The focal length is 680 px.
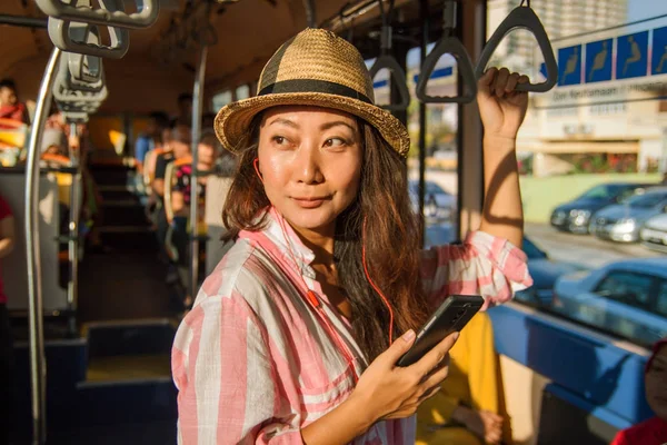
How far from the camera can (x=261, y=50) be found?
7492 millimetres

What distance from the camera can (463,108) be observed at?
151 inches

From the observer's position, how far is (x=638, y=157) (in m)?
2.85

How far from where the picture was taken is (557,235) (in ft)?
11.0

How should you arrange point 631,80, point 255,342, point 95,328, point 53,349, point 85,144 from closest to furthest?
1. point 255,342
2. point 631,80
3. point 53,349
4. point 95,328
5. point 85,144

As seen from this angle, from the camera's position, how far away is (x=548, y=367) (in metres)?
3.10

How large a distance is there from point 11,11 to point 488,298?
3821 mm

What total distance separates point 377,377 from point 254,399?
8.0 inches

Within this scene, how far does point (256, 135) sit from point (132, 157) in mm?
12044

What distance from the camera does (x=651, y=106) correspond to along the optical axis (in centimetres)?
272

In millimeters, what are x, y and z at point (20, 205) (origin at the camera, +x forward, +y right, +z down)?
(3775, -1729, -95)

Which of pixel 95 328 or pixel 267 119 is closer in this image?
pixel 267 119

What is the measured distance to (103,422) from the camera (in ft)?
13.6

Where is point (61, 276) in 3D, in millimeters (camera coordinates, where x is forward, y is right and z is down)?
(5773, -2296, 456)

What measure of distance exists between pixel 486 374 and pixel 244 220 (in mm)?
1939

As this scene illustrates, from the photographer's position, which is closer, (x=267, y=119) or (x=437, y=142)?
(x=267, y=119)

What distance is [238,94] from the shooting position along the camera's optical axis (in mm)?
9398

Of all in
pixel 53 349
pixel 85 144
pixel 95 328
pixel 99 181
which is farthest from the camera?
pixel 99 181

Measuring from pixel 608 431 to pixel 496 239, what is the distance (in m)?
1.58

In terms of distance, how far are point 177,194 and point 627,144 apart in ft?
13.0

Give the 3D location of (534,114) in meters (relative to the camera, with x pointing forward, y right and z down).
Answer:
(3.37, 0.99, -0.53)

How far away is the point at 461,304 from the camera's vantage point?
116cm

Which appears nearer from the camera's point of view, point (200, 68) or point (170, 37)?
point (200, 68)
